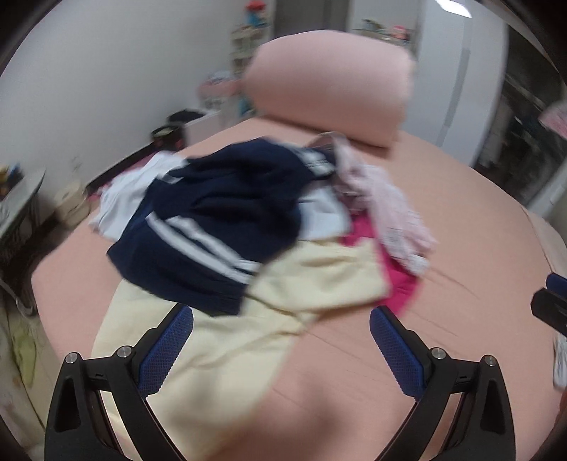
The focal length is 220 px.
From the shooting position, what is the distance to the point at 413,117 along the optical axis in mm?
1400

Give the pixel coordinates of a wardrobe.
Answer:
(531, 142)

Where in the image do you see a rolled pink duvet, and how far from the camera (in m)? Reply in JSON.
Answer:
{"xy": [333, 92], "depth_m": 0.517}

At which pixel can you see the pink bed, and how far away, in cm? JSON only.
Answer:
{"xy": [461, 220], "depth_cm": 37.2}

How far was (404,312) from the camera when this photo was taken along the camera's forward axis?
22.7 cm

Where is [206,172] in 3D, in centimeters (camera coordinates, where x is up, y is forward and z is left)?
(6.8, 21.1, 7.7)

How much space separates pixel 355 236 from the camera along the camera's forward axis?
21.8cm

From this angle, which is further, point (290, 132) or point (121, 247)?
point (290, 132)

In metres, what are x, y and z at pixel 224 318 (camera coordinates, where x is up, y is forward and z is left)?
(-0.069, 0.173, 0.048)

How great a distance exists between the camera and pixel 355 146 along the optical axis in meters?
0.54

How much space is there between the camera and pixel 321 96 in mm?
546

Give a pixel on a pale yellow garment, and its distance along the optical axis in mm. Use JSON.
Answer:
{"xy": [247, 319], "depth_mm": 175}

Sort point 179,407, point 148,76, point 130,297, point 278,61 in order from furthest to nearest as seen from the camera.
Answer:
point 148,76 → point 278,61 → point 130,297 → point 179,407

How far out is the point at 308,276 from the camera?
0.19 meters

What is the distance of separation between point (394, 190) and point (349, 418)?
0.844 ft

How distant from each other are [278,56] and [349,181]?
22.97 inches

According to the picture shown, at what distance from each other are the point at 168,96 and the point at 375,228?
2.02m

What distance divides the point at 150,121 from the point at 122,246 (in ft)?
6.07

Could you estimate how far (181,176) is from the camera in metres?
0.21

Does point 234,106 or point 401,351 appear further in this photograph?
point 234,106

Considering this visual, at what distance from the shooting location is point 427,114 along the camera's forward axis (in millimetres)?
1297

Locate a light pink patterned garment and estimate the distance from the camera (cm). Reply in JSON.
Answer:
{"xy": [389, 212], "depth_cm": 22.7}
